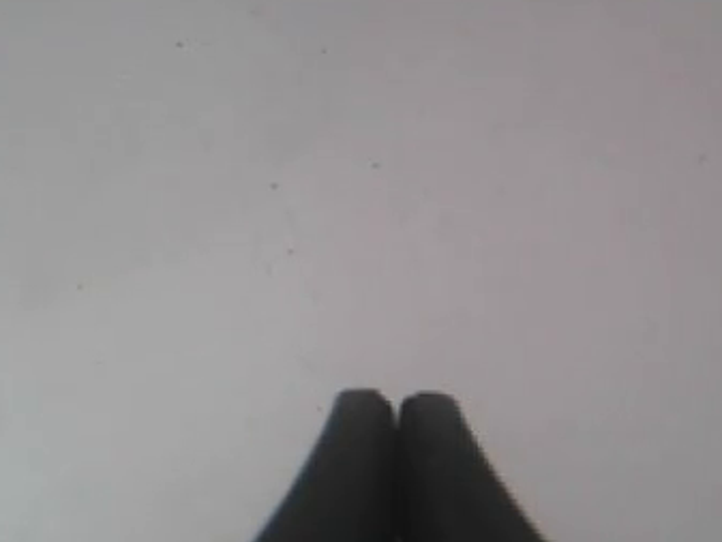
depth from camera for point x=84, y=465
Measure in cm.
Approx. 30.4 centimetres
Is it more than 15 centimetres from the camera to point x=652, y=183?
Yes
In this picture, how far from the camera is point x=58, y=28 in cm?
Approx. 27.5 centimetres
